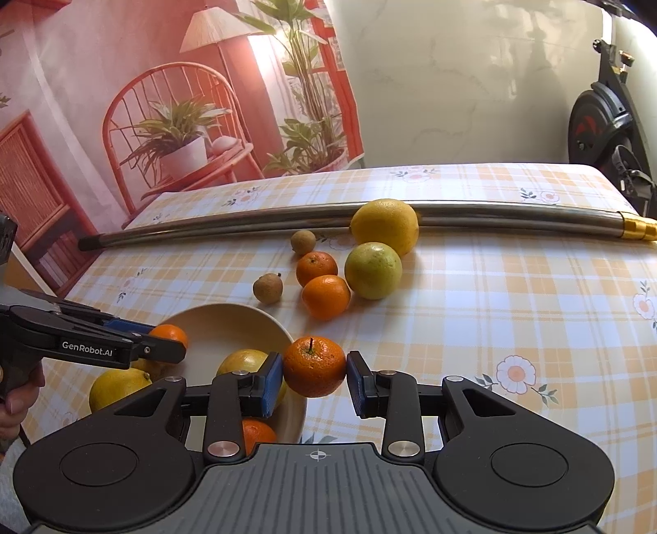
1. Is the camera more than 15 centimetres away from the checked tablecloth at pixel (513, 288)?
Yes.
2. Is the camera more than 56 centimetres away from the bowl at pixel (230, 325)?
No.
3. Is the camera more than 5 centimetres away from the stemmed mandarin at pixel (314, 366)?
Yes.
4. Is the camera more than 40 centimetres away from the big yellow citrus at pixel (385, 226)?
No.
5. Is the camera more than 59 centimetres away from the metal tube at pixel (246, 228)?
No.
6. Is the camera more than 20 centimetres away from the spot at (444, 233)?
Yes.
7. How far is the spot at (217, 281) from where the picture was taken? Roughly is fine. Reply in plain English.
Roughly 34 centimetres.
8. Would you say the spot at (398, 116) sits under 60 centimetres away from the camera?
No.
